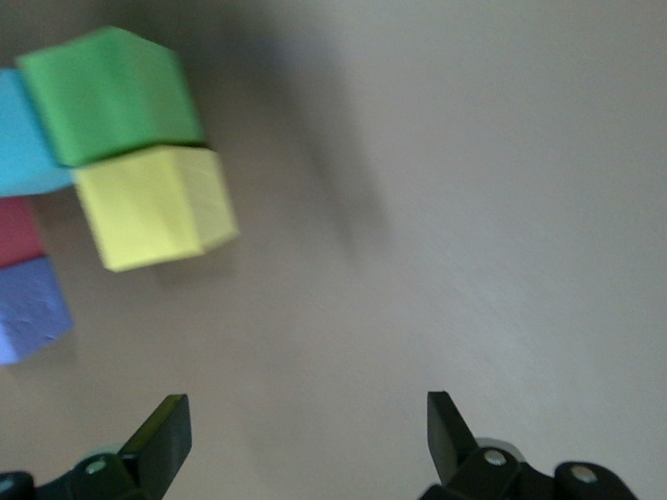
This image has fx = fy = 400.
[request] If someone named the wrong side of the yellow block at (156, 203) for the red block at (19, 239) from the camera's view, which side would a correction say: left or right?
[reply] left
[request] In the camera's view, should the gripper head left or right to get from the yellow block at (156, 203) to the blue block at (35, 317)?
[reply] left
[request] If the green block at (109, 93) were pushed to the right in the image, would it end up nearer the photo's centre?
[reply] yes
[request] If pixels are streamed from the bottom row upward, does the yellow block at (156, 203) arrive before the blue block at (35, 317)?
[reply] no
